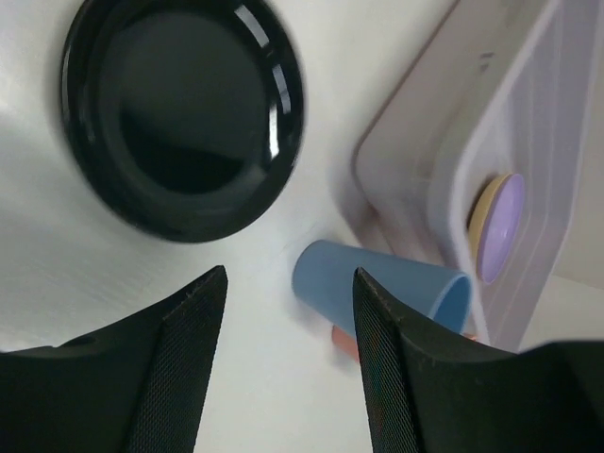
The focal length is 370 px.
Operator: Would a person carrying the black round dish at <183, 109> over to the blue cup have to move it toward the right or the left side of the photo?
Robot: right
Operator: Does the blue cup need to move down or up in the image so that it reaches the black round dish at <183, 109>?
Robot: up
